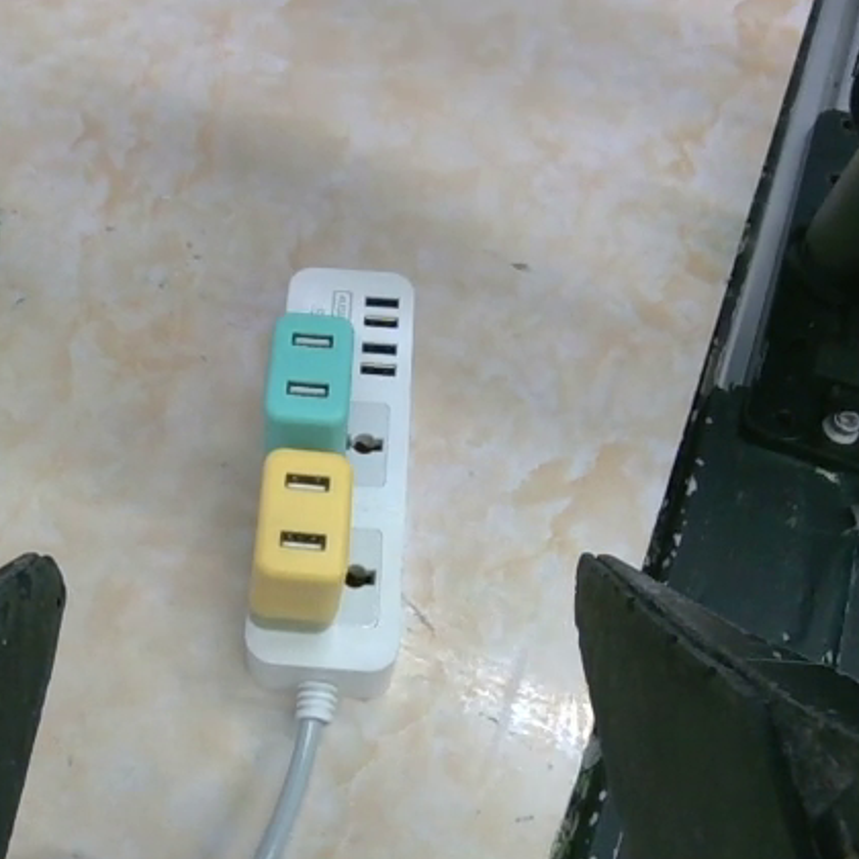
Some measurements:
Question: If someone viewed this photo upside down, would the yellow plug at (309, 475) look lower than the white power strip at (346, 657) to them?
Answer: yes

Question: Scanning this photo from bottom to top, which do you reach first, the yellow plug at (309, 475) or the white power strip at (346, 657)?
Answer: the white power strip

